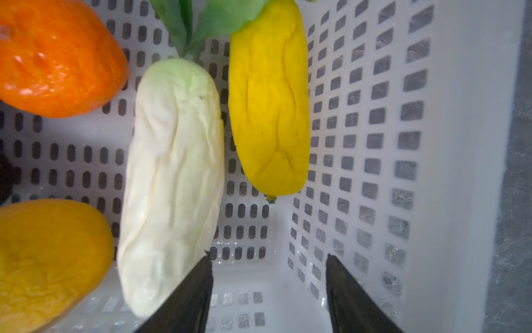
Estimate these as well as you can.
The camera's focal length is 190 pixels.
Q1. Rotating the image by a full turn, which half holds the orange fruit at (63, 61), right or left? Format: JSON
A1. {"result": "left"}

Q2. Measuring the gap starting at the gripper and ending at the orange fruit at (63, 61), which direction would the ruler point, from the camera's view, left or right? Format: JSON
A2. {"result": "left"}

